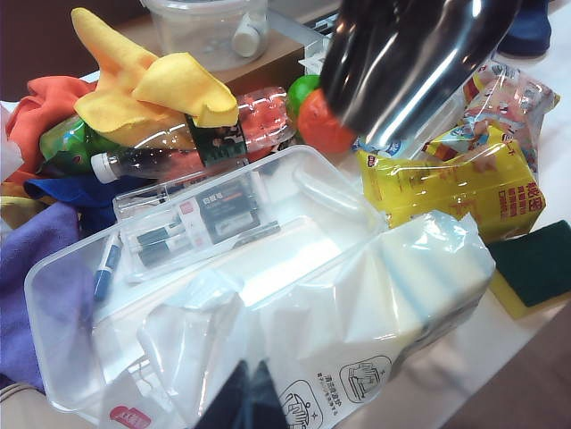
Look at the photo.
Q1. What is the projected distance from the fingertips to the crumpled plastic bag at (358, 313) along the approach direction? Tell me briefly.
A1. About 6.0 inches, forward only.

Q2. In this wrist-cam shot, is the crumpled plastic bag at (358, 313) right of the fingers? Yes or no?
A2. yes

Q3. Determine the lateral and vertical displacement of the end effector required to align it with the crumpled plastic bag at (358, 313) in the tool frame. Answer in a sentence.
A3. It's 2.1 inches right and 4.7 inches down.

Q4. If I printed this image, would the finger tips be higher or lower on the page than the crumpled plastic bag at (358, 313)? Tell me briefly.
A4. The finger tips are lower in the image.

